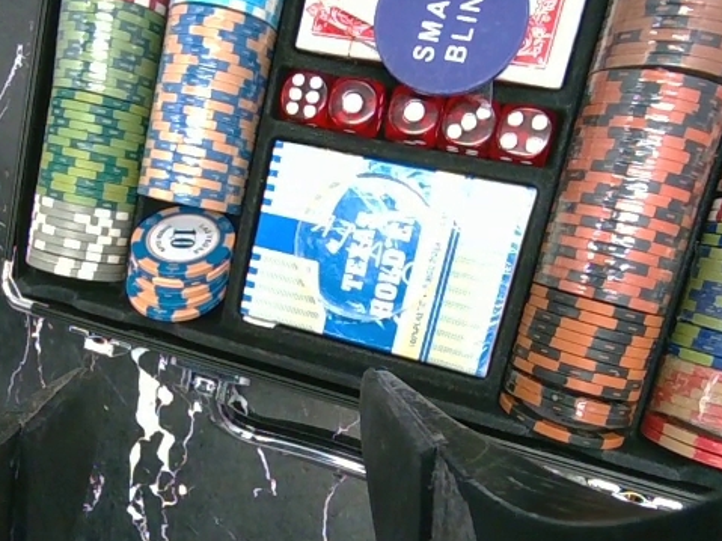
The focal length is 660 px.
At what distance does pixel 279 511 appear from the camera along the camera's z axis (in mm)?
272

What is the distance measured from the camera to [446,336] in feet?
0.76

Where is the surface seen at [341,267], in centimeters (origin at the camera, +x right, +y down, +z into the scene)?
(-0.8, -0.1, 23.3)

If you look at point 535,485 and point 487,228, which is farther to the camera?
point 487,228

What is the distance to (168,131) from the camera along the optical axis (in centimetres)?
22.3

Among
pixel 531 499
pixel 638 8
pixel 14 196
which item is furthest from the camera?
pixel 14 196

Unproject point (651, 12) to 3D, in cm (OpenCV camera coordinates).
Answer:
(8.0, -7.2, 20.0)

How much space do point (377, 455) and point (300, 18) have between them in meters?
0.17

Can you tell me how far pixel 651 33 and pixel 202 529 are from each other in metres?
0.25

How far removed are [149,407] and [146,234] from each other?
8.4 cm

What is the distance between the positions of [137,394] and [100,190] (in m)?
0.10

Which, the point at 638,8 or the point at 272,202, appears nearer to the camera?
the point at 638,8

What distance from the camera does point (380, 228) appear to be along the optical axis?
0.756ft

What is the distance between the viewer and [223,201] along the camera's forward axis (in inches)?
9.07

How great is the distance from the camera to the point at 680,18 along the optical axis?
0.20 m

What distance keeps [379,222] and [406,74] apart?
49 millimetres

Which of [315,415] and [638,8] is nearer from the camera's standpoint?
[638,8]

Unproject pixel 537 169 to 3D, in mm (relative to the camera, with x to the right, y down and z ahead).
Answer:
(56, -33, 226)

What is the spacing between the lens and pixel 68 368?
28.6 cm

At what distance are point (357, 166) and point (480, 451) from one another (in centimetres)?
15.0

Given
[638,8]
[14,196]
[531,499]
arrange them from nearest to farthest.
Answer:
[531,499]
[638,8]
[14,196]

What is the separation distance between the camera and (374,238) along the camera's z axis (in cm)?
23.0

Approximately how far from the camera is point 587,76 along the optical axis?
0.22 meters
